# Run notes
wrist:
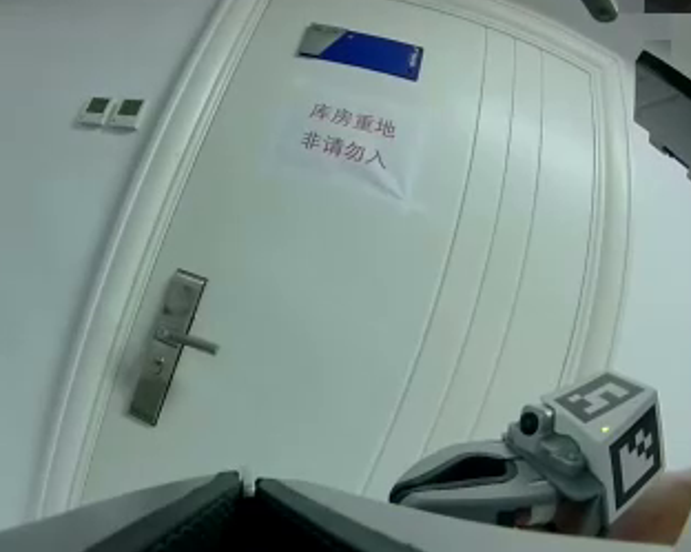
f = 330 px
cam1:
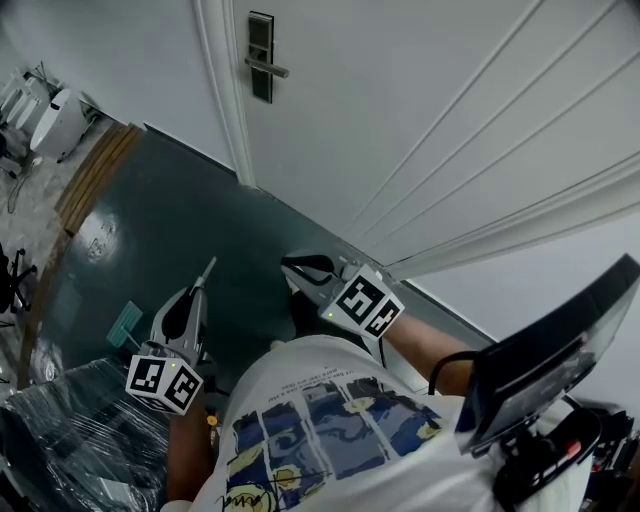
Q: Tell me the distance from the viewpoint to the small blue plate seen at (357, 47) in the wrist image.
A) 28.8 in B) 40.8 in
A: A
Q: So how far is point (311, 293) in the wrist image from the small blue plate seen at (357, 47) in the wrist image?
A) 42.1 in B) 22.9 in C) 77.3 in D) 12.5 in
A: B
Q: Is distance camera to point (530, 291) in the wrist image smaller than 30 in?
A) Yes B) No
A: A
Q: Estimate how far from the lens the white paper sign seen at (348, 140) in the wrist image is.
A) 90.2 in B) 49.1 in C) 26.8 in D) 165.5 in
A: C
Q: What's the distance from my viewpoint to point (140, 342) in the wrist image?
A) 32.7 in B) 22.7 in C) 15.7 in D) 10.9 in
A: B
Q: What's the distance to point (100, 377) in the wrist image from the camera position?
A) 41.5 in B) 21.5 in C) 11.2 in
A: B
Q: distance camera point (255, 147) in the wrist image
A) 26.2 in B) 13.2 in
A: A
